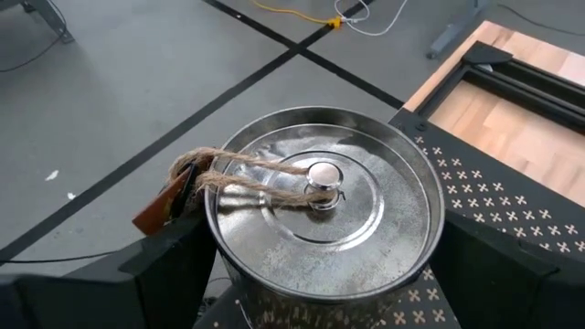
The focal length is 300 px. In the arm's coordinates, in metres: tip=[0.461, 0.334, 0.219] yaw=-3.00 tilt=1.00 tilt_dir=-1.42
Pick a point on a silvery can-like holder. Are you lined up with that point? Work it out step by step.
Silvery can-like holder: pixel (325, 215)
Going straight down, the gripper lands at: (322, 218)
Error right in the picture ≈ 0.000 m
Error up in the picture ≈ -0.006 m
Picture right, in the arm's axes = (cos(yaw), sin(yaw)) = (cos(-3.00), sin(-3.00)) = (-0.990, -0.141)
Picture up, in the arm's axes = (-sin(yaw), cos(yaw)) = (0.141, -0.990)
Move = error right · picture right + error up · picture up = 0.000 · (-0.990, -0.141) + (-0.006) · (0.141, -0.990) = (-0.001, 0.006) m
Goal = tip + move = (0.461, 0.334) + (-0.001, 0.006) = (0.460, 0.340) m
Length of the move = √((-0.001)² + 0.006²) = 0.006 m
Lined up (within 0.02 m)? 0.006 < 0.02, so yes
